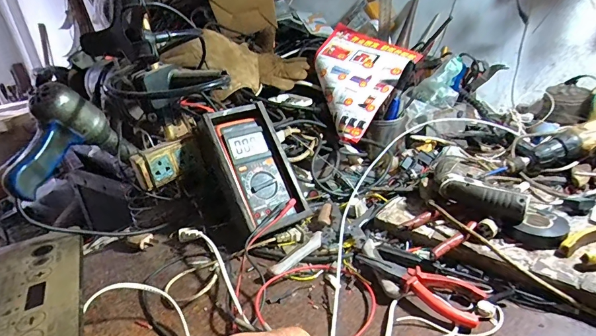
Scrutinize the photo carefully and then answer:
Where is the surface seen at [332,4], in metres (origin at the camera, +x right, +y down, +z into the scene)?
(0.108, -0.519, 1.178)

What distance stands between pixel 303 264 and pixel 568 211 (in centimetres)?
38.2

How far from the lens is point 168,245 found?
563 mm

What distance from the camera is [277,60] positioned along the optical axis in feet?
2.950

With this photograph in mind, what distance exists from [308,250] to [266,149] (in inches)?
6.93

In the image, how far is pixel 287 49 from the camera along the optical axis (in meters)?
1.024

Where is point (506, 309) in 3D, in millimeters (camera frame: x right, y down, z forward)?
(237, 161, 422)

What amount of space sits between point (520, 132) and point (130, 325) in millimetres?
746

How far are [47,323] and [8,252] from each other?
175 mm

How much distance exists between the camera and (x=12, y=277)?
0.425 metres

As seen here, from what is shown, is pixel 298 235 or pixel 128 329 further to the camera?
pixel 298 235

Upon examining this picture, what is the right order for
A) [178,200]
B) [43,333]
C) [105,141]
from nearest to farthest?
[43,333]
[105,141]
[178,200]

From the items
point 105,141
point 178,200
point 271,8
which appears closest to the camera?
point 105,141

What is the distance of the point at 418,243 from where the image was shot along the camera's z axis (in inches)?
20.34

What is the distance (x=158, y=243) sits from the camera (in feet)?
1.862

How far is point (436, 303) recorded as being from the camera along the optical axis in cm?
40.9

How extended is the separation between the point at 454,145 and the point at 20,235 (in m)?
1.723

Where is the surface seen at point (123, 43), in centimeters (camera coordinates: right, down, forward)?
(-18.3, -13.0, 39.0)

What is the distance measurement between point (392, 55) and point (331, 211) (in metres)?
0.421

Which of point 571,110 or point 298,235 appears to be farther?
point 571,110

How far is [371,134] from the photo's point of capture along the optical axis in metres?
0.750

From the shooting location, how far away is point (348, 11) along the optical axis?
1.156 m

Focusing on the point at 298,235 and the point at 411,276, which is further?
the point at 298,235
